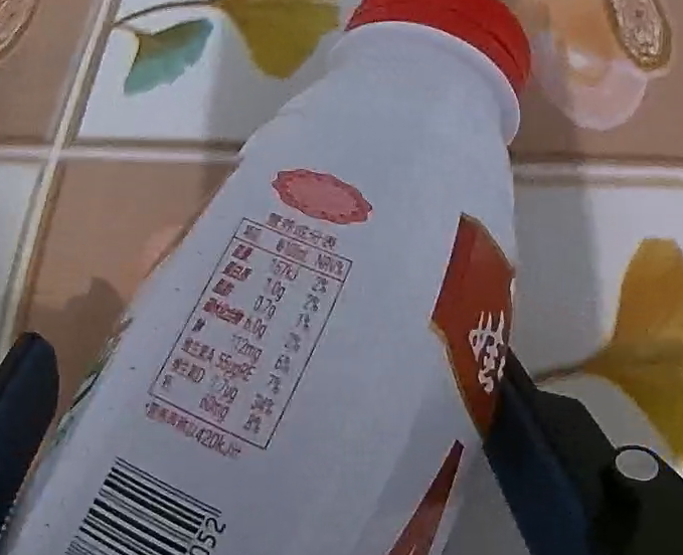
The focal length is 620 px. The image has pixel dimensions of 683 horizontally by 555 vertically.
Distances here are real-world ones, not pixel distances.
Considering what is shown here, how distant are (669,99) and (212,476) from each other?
0.129m

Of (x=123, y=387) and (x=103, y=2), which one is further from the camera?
(x=103, y=2)

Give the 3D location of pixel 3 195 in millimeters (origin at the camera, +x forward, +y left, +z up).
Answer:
(127, 78, 17)

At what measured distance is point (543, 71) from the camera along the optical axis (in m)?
0.133

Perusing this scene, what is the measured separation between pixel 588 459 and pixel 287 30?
114 mm

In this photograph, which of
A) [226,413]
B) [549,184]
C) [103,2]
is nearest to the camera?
[226,413]

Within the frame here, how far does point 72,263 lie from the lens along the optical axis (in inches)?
4.77

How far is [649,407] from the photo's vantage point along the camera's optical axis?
109mm

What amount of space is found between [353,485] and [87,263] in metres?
0.078

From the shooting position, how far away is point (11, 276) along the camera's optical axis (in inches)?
4.75

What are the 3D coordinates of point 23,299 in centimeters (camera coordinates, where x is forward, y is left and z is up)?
(11.9, 6.7, -0.6)

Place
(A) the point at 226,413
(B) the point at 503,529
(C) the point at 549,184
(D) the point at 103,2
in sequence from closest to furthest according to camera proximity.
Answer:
(A) the point at 226,413 < (B) the point at 503,529 < (C) the point at 549,184 < (D) the point at 103,2

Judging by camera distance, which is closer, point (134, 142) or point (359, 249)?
point (359, 249)

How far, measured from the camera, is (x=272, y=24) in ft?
0.456

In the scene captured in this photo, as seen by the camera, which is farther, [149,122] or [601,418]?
[149,122]

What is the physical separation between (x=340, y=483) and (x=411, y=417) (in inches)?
0.52

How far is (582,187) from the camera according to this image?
123 millimetres

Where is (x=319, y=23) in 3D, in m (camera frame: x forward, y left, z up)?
(0.139, 0.004, 0.060)

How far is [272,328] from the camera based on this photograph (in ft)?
0.249

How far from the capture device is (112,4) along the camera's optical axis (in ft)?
0.472

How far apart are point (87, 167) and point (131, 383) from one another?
0.240 ft

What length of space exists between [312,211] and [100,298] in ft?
0.193

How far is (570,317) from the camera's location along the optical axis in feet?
0.377
